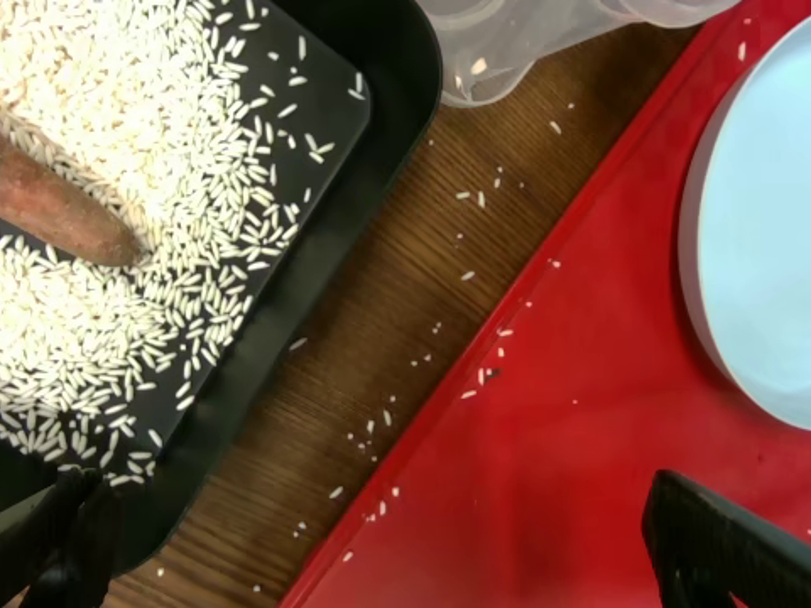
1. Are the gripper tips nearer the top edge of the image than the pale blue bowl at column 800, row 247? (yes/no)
no
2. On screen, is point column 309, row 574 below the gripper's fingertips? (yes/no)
yes
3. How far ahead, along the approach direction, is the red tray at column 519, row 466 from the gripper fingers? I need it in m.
0.104 m
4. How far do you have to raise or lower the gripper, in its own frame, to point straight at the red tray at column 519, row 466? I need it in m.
0.088 m down
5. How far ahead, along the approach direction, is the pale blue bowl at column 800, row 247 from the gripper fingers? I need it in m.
0.166 m
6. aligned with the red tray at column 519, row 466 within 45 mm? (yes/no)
no
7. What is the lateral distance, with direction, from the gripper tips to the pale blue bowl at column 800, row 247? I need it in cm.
19.3 cm to the right
